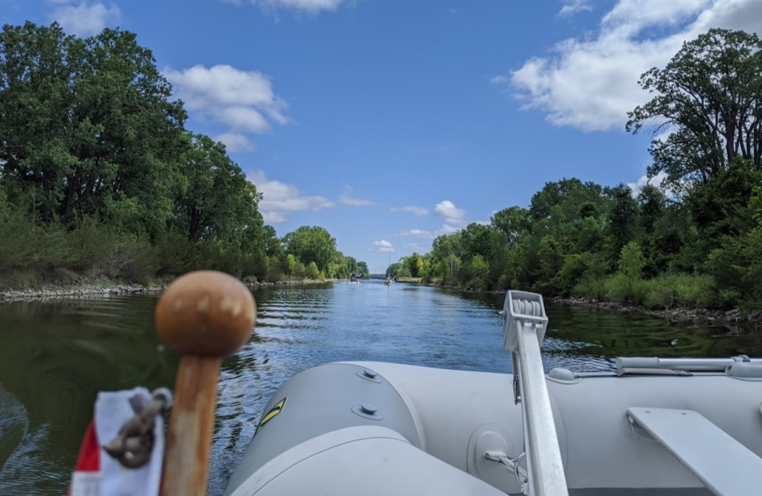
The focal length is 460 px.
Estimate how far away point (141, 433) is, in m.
0.375
